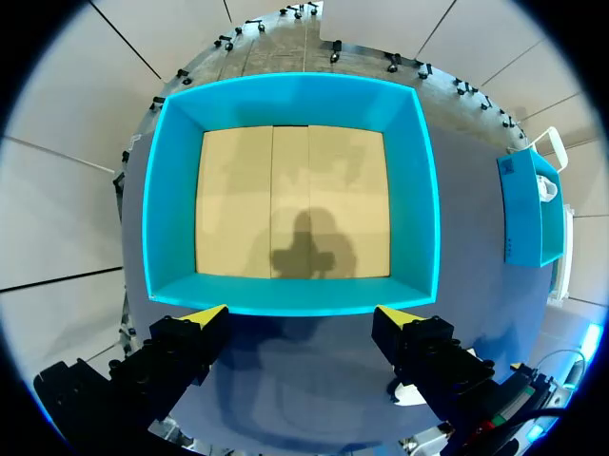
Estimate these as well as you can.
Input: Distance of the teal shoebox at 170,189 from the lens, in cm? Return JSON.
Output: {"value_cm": 25.7}
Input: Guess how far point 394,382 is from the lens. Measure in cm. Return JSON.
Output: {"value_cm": 34.4}
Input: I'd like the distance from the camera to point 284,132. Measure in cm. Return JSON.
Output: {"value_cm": 33.9}
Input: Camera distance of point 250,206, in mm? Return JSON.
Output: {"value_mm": 340}
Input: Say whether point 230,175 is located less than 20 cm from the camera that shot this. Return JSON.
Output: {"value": false}
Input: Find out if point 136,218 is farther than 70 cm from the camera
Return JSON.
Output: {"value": false}
